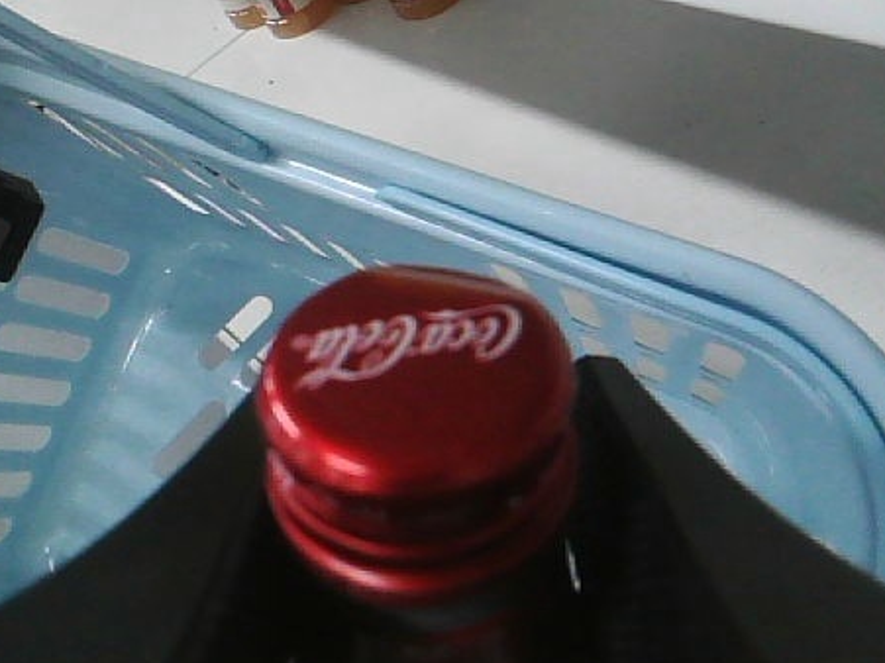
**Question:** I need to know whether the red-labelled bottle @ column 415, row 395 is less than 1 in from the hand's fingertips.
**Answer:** no

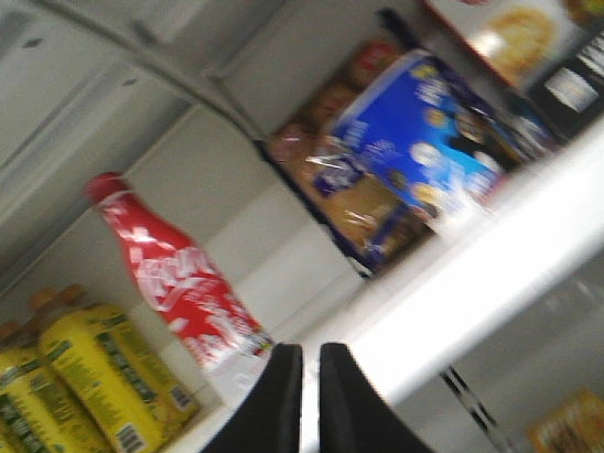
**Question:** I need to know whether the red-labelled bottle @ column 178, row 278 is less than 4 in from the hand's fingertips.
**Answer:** no

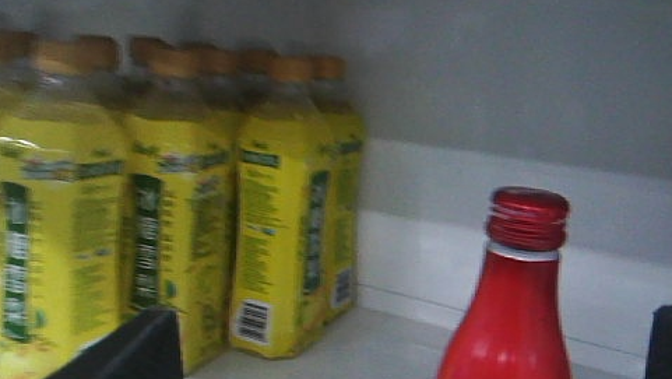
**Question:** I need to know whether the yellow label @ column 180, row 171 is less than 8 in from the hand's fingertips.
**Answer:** no

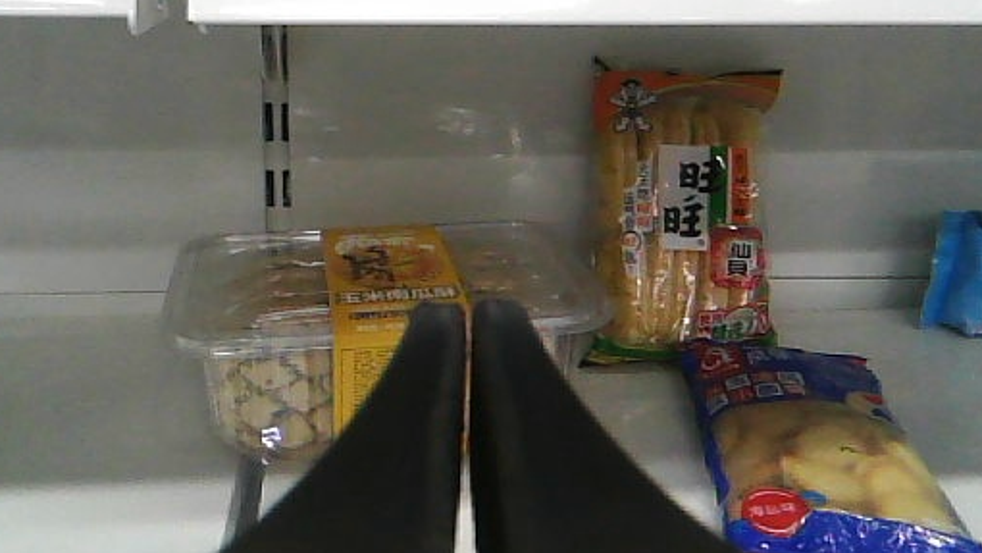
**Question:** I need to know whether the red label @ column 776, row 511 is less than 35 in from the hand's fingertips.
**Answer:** yes

